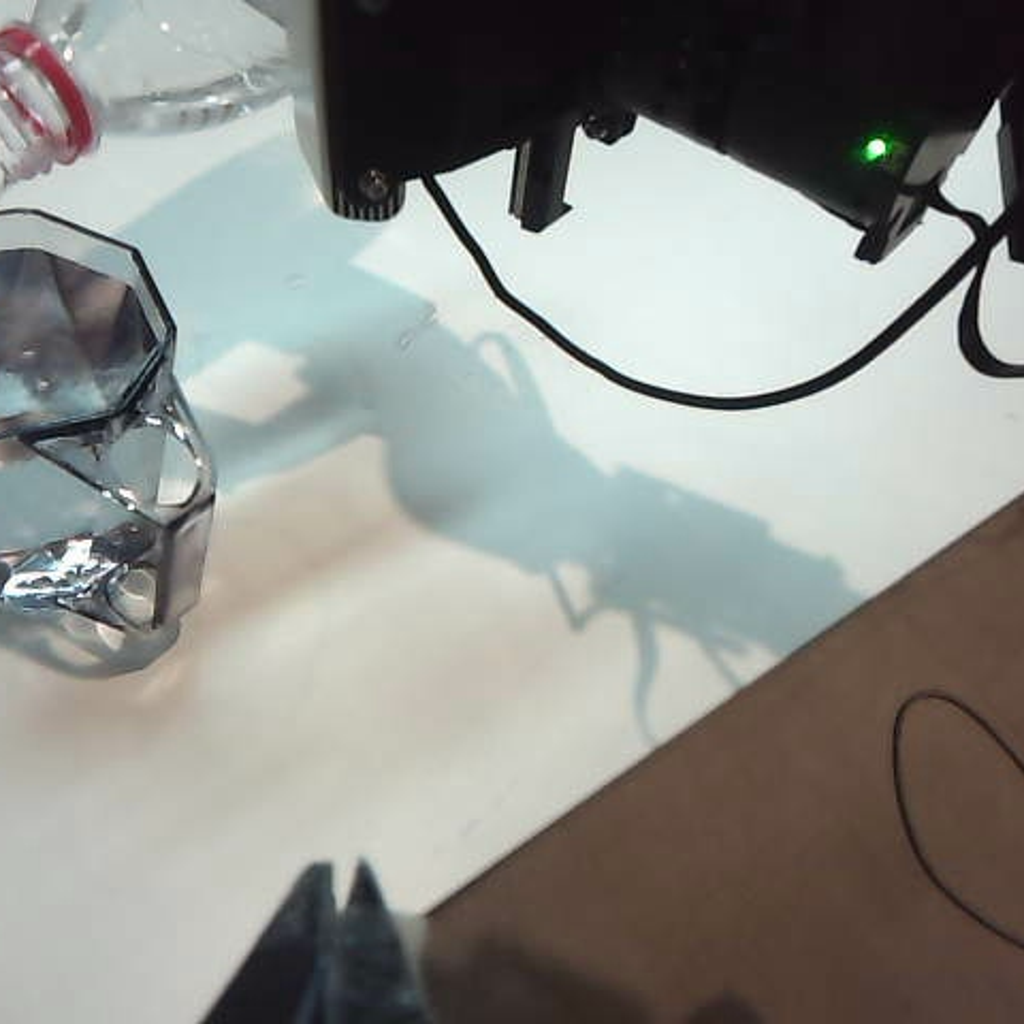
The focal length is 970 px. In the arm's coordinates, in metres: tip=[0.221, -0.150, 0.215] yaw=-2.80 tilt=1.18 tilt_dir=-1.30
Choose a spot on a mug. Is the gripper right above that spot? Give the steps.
Mug: at (13, 438)
Where the gripper would land: below the image
Gap right in the image ≈ -0.076 m
Gap up in the image ≈ 0.124 m
Image right, in the arm's axes = (cos(yaw), sin(yaw)) = (cos(-2.80), sin(-2.80)) = (-0.942, -0.335)
Image up, in the arm's axes = (-sin(yaw), cos(yaw)) = (0.335, -0.942)
Move = gap right * image right + gap up * image up = -0.076 * (-0.942, -0.335) + 0.124 * (0.335, -0.942) = (0.113, -0.091) m
Goal = tip + move = (0.221, -0.150) + (0.113, -0.091) = (0.334, -0.241) m
Distance to move = sqrt(0.113^2 + (-0.091)^2) = 0.145 m
Lined up (within 0.02 m)? 0.145 >= 0.02, so no
